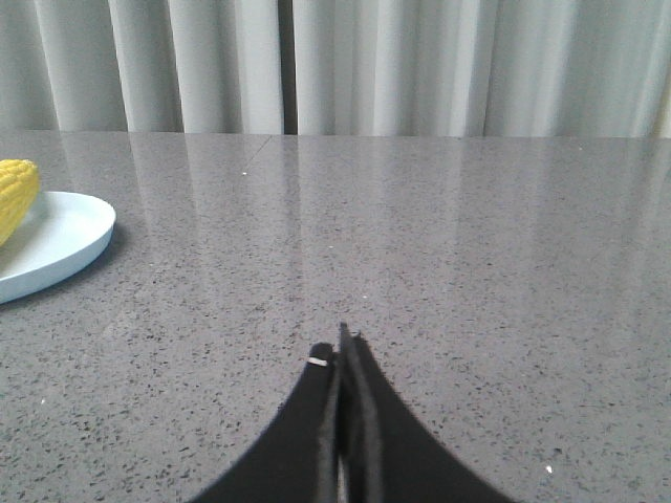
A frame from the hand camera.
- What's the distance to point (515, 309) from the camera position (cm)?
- approx. 31.5 centimetres
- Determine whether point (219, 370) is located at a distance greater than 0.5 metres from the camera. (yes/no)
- no
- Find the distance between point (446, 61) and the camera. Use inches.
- approx. 27.9 inches
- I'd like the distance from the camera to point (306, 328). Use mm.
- approx. 297 millimetres
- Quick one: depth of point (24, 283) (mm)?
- approx. 320 millimetres
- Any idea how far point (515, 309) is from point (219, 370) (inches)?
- approx. 7.0 inches
